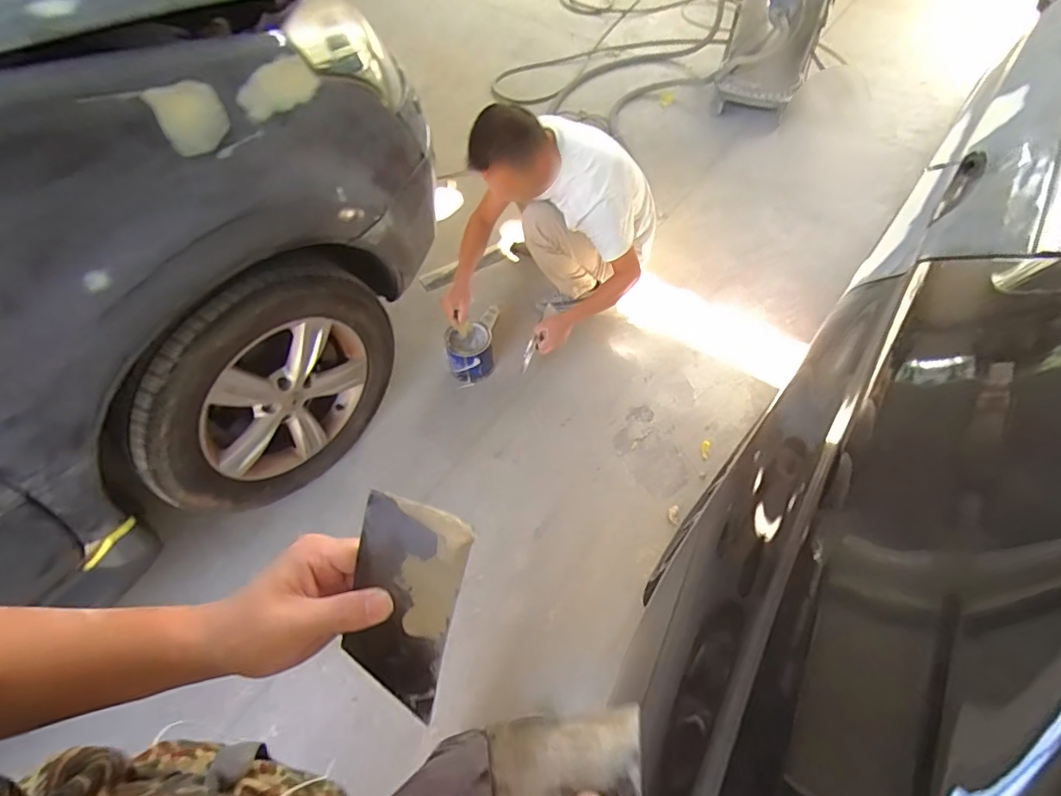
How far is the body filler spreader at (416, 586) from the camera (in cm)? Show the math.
Edges: (430, 506), (386, 690)
Real size ≈ 11.7 cm
Size in pixels = √((430 - 386)² + (690 - 506)²) = 189 px
Focal length ≈ 520 px
Distance = focal length × real size / size in pixels = 520 × 11.7 / 189 = 32.2 cm
